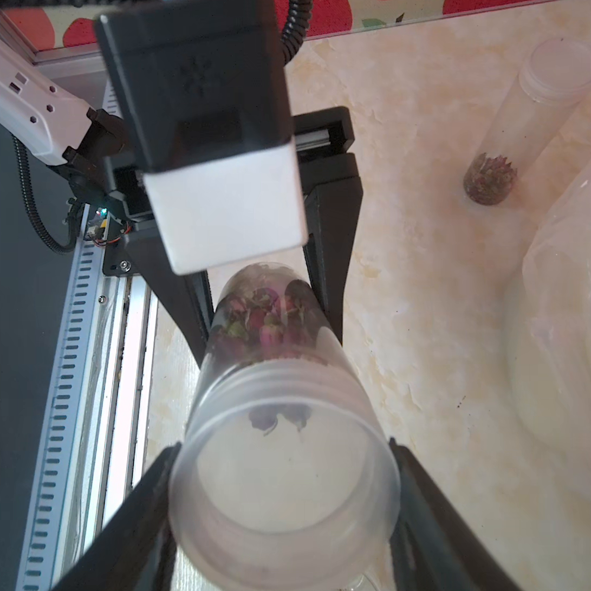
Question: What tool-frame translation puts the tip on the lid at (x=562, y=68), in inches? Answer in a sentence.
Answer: It needs 8.8 inches to the right, 3.4 inches up and 10.5 inches forward.

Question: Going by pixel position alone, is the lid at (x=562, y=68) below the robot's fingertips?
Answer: No.

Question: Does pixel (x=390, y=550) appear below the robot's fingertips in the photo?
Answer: Yes.

